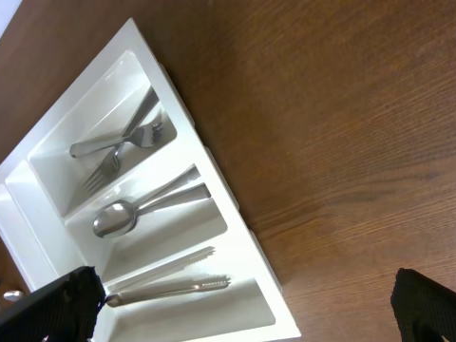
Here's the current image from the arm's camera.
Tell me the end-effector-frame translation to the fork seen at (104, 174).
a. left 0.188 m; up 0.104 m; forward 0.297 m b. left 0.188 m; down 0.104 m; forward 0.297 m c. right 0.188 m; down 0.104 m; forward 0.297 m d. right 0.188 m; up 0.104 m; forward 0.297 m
b
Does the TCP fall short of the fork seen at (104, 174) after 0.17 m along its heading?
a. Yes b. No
a
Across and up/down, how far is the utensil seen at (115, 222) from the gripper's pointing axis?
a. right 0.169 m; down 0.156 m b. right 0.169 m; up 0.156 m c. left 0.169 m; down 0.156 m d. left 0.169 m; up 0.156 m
c
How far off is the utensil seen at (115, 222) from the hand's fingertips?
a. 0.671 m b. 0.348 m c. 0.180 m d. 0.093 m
b
